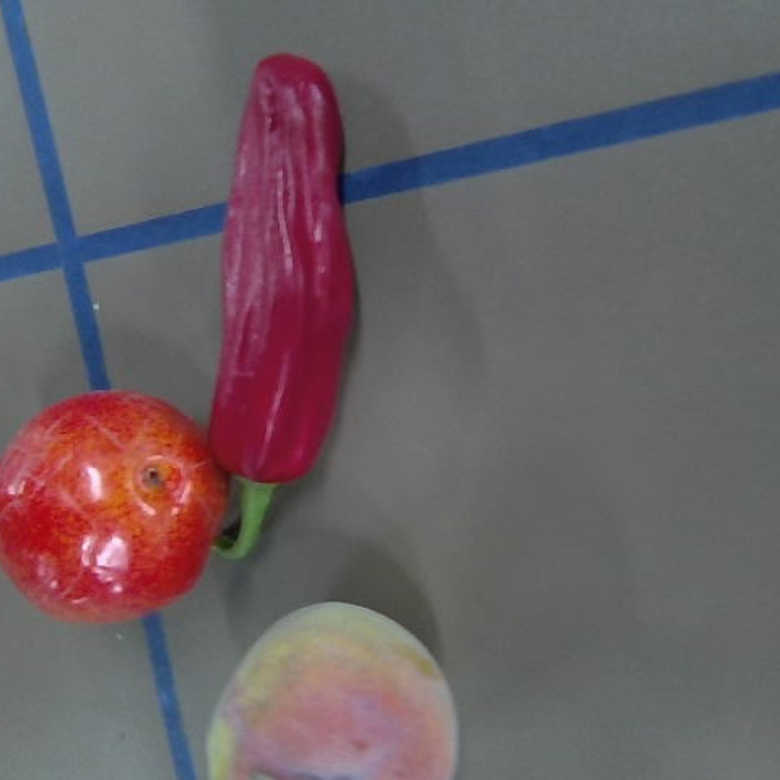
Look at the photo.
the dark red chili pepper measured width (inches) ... 1.6
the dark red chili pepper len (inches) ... 5.4
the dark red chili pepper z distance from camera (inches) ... 9.0
